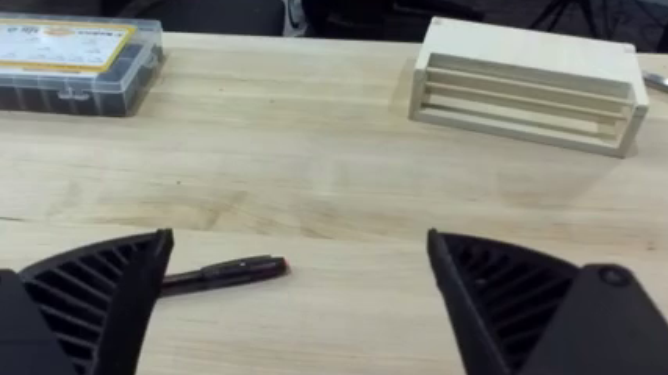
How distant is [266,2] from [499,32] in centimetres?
127.5

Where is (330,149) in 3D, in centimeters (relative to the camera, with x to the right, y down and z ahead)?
(-0.3, -3.2, 48.3)

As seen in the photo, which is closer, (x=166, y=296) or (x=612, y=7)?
(x=166, y=296)

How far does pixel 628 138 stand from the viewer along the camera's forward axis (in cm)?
48.4

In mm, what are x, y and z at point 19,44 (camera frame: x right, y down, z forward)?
(-297, -135, 521)

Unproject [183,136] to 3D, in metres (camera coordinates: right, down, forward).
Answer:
(-0.130, -0.044, 0.486)

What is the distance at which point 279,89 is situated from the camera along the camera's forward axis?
1.816ft

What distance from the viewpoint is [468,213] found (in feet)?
1.415

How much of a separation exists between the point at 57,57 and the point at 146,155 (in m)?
0.141

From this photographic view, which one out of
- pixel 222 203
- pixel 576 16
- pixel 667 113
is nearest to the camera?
pixel 222 203

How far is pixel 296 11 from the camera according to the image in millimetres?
2245

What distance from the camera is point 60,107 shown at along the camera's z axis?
497 millimetres

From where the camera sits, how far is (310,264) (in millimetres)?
382

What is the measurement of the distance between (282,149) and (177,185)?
9.4 cm

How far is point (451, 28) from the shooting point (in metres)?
0.553

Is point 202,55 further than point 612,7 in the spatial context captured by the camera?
No

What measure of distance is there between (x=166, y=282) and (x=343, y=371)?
0.122 m

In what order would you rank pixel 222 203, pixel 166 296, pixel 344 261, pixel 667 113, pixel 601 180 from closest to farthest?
pixel 166 296 < pixel 344 261 < pixel 222 203 < pixel 601 180 < pixel 667 113

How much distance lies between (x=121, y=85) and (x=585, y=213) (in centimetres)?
38.9

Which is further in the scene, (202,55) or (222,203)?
(202,55)

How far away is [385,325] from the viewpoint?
350 millimetres

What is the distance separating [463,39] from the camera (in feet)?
1.757

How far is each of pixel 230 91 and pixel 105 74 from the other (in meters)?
0.116
